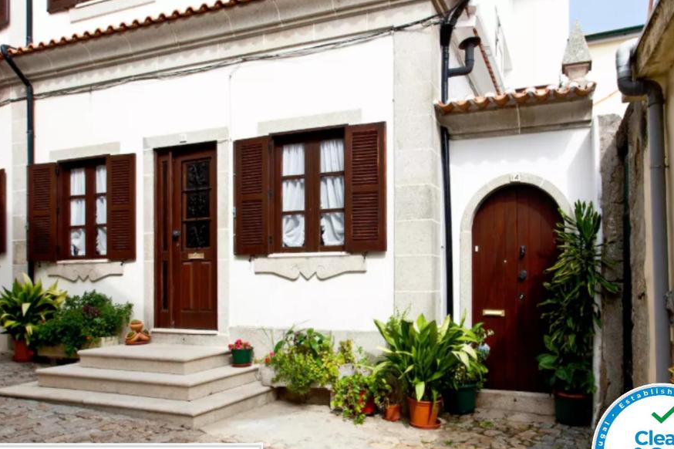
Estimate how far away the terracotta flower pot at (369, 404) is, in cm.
578.1
